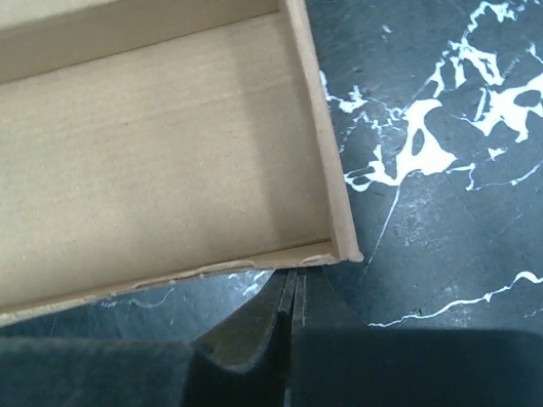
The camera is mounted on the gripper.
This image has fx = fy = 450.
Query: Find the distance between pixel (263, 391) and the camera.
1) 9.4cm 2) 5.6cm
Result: 2)
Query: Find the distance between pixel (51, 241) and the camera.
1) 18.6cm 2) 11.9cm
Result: 1)
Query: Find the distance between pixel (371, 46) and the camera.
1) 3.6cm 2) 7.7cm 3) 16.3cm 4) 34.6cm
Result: 3)
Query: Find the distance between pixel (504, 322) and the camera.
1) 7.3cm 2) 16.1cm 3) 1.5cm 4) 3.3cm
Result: 2)
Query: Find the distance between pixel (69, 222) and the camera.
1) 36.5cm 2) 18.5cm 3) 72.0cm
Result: 2)
